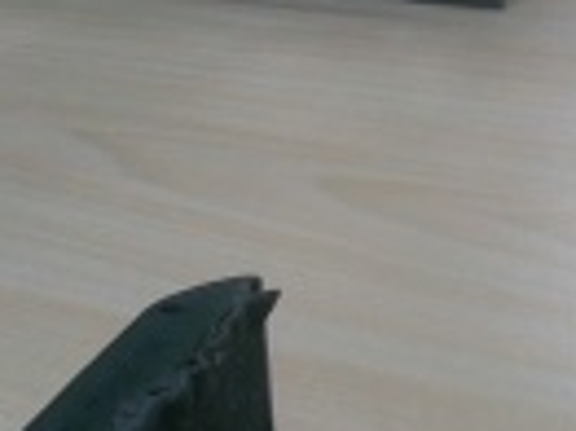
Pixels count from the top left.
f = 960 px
Q1. What is the distance between the spot at pixel (x=279, y=406) and the spot at pixel (x=85, y=107), measured point to point? Give it in cm. Digits only.
A1. 16.0

Q2. What's nearer the camera in this picture, the spot at pixel (x=499, y=90) or the spot at pixel (x=349, y=318)?
A2. spot at pixel (x=349, y=318)

Q3. Could you tell me how far apart the spot at pixel (x=349, y=318) and the spot at pixel (x=323, y=358) really are? Give it in cm. Digits only.
A3. 1.4

Q4. What distance is the spot at pixel (x=24, y=98) from the camera at? Give it in cm. Digits only.
A4. 33.8

